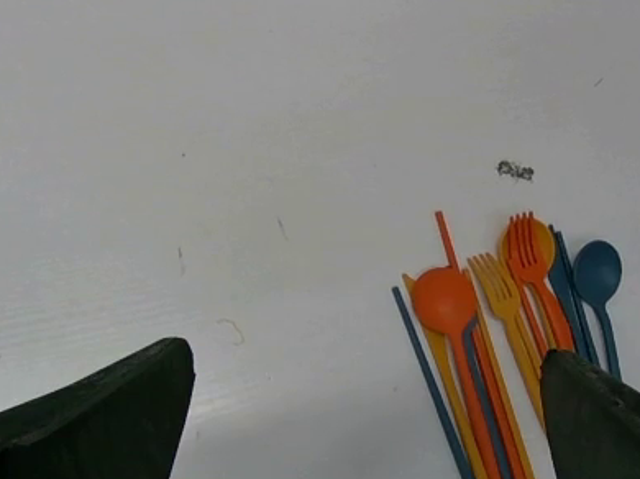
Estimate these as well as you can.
Q1. How far away from the viewer does the blue stick seen at (416, 345) sit? Use a full sentence.
A1. From the look of it, the blue stick seen at (416, 345) is 41.0 centimeters from the camera.

Q2. Tell me the gap between the fingertips and the orange spoon seen at (445, 304). Use a full sentence.
A2. The distance from the fingertips to the orange spoon seen at (445, 304) is 26.2 centimeters.

Q3. Work out how far left or right the blue stick seen at (416, 345) is from the claw. Use a full sentence.
A3. To be in line with the blue stick seen at (416, 345), the fingertips should slide 2.2 centimeters right.

